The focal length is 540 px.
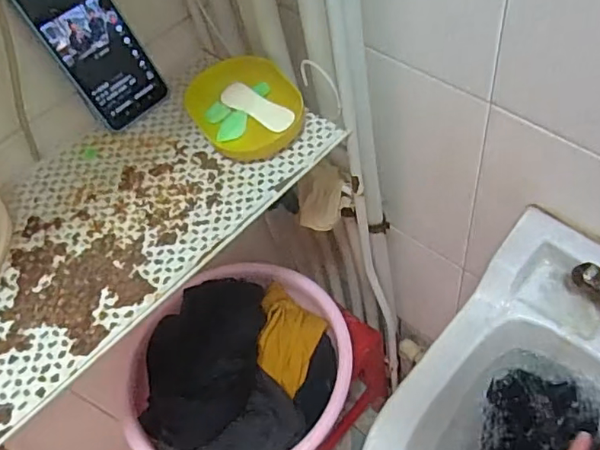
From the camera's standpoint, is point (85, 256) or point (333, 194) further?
point (333, 194)

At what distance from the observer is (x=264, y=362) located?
2.654 ft

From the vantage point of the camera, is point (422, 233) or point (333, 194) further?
point (422, 233)

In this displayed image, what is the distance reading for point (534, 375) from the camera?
1.886 ft

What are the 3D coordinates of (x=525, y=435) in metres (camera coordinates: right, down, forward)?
(0.226, 0.211, 0.517)

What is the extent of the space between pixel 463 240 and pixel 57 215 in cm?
50.2

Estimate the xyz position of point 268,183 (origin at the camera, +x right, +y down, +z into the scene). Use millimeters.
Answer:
(-29, -42, 556)

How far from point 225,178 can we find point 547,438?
16.32 inches

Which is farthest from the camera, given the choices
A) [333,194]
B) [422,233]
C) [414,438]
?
[422,233]

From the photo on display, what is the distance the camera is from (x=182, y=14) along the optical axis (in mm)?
697

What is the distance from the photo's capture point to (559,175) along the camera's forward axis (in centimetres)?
53.8

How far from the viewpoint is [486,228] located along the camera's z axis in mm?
690

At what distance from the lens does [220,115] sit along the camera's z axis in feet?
2.018

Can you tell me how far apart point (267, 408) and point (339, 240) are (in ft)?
1.057

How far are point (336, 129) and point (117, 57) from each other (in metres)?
0.247

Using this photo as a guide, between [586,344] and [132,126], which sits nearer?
[586,344]

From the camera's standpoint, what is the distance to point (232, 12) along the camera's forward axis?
67.7cm

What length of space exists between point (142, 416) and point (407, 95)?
59.4 centimetres

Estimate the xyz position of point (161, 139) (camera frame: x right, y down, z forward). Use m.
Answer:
(-0.149, -0.093, 0.626)

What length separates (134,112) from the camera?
643 mm

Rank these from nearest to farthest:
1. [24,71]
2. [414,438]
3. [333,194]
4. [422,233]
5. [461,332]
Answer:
[414,438] → [461,332] → [24,71] → [333,194] → [422,233]

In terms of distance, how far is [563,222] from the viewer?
1.865ft

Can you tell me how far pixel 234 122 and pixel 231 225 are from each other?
0.450 feet
